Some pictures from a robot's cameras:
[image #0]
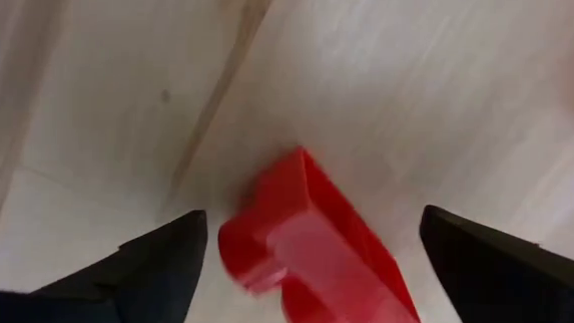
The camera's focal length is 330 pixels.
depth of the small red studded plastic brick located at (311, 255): 3.2 inches.
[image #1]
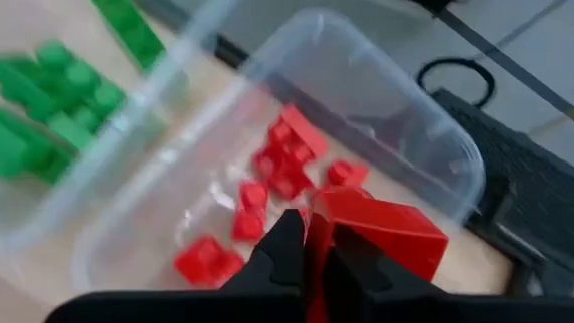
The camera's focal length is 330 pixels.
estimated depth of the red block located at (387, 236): 3.3 inches.
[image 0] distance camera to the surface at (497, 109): 4.5 inches.
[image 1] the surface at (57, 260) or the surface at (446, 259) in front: The surface at (57, 260).
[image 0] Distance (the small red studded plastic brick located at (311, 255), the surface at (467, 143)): 3.0 inches.
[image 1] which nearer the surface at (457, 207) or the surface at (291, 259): The surface at (291, 259).
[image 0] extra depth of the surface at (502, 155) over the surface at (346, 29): 0.9 inches.
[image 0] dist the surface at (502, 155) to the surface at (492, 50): 1.6 inches.
